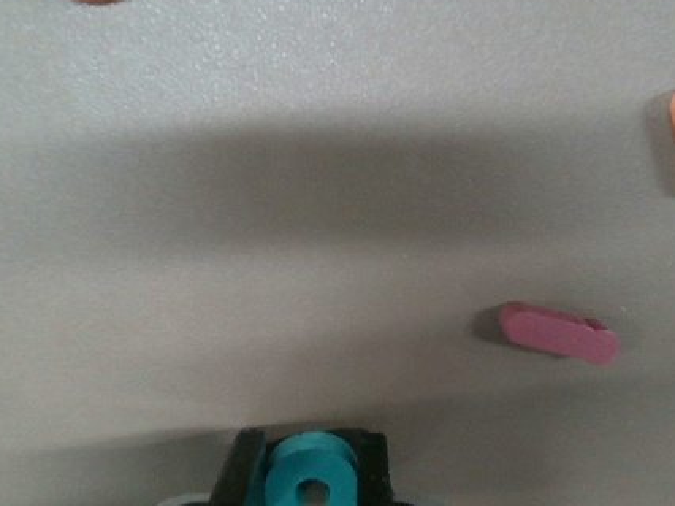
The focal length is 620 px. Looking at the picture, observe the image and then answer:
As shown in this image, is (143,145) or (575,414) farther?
(575,414)

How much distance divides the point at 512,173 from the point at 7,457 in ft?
0.473

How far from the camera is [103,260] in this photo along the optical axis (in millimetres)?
146

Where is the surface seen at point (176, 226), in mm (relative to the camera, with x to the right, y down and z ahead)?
(-38, -6, 144)

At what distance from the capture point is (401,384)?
0.511ft

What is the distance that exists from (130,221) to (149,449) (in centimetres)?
5.9

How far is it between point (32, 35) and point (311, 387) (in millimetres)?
103

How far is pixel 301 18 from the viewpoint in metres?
0.133

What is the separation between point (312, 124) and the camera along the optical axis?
13.9 centimetres

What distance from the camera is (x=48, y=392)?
6.04 inches

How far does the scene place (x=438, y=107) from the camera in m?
0.139

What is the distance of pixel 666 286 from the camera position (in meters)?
0.151

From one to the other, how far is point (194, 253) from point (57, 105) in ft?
0.146

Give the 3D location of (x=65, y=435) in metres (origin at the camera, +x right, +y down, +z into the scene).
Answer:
(-0.069, 0.046, 0.156)

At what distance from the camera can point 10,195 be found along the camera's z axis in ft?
0.463

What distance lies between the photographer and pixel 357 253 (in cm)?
14.7

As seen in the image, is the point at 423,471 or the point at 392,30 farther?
the point at 423,471

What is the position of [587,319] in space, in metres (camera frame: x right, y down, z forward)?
(0.063, 0.017, 0.153)

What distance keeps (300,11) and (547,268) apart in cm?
8.4

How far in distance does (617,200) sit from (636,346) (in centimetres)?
3.9
